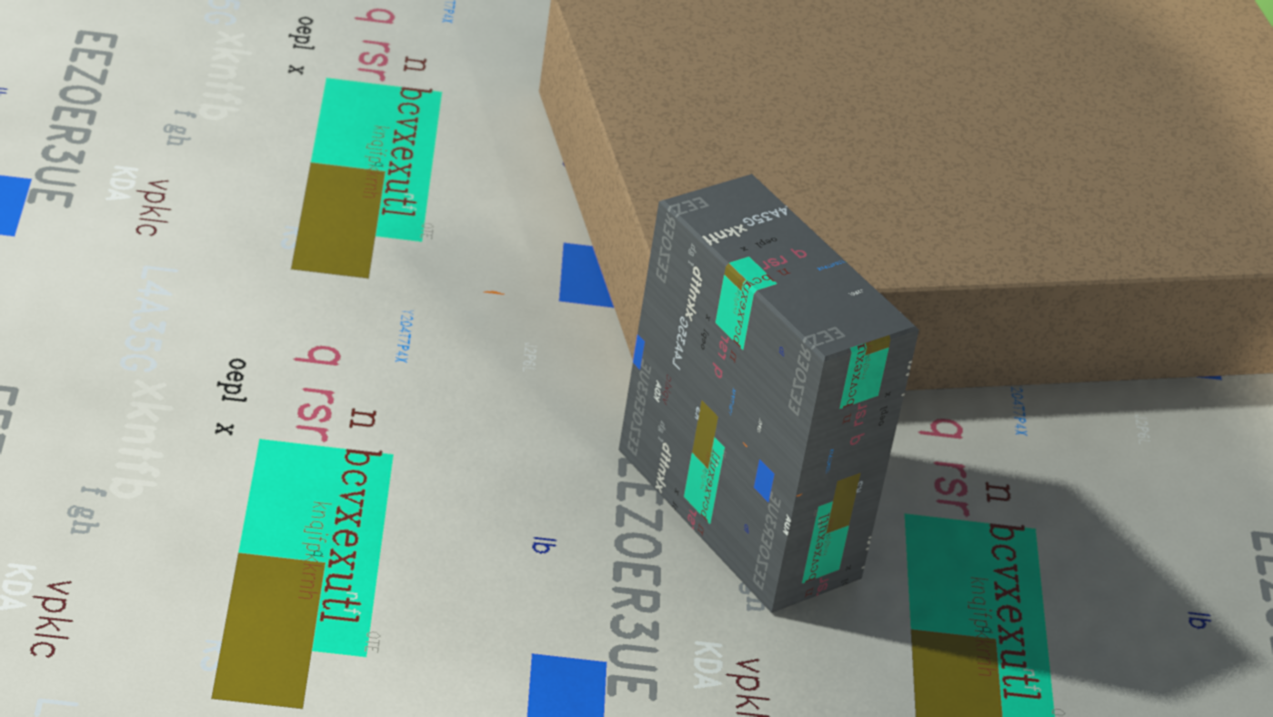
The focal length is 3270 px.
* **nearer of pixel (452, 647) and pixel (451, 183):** Pixel (452, 647)
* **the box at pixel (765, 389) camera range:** 78.7 cm
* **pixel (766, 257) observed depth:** 79.0 cm
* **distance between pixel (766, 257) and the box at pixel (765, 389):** 3.2 cm
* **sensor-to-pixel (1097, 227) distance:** 89.9 cm
